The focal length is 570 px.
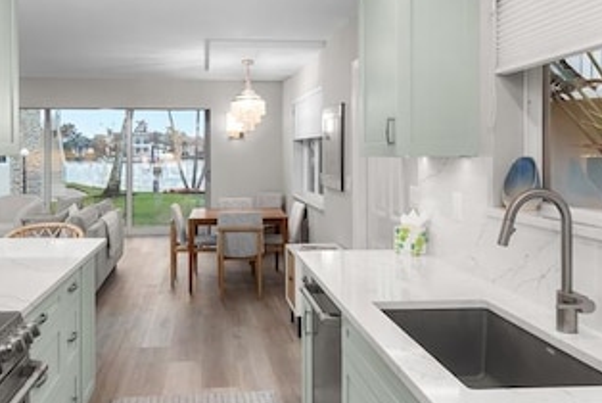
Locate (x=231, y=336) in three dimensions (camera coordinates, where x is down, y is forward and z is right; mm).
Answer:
(1030, 4395, -557)

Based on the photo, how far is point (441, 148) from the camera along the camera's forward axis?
2.43 metres

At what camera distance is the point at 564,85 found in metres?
2.11

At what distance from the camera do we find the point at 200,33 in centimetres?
509

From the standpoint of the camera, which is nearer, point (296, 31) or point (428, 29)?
point (428, 29)

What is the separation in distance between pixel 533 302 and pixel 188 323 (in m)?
3.24

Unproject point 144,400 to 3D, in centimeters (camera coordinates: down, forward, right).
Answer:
(114, 326, -91)

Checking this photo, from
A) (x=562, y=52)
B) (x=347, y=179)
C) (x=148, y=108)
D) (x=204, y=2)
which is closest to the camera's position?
(x=562, y=52)

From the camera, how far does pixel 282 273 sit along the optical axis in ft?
21.7

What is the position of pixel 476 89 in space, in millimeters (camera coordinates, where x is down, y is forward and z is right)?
(-473, 2431, 717)

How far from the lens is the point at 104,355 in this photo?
391 cm

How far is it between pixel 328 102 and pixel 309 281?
343cm

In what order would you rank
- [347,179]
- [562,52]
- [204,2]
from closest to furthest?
[562,52] → [204,2] → [347,179]

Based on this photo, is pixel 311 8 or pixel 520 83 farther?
pixel 311 8

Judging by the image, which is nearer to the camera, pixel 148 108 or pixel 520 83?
pixel 520 83

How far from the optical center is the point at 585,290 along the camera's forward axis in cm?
182

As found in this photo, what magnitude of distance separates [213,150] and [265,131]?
0.86 meters

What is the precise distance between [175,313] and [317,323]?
2731 millimetres

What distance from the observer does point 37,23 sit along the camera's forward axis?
4588mm

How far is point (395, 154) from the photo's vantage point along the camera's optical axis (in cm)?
246

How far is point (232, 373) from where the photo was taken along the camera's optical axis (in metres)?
3.71

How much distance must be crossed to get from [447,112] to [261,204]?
5.78 metres

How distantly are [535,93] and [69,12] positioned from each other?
3.51m
